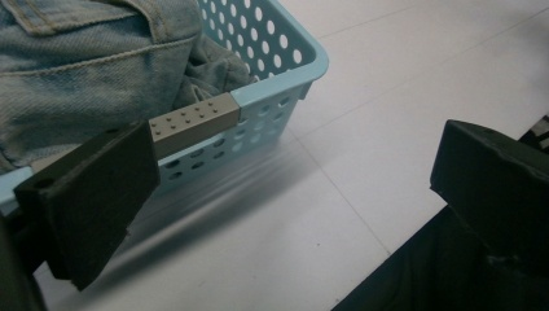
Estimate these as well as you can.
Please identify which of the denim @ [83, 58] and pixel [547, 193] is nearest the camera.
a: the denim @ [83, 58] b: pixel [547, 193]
b
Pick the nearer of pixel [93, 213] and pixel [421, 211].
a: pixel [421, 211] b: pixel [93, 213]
b
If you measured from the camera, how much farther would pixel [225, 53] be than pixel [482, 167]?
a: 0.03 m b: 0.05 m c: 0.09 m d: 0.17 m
d
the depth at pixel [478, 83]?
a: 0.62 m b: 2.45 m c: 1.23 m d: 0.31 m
d
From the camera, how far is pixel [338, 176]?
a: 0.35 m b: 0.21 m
b
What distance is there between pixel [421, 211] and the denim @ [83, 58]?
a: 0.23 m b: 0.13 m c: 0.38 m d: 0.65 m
a
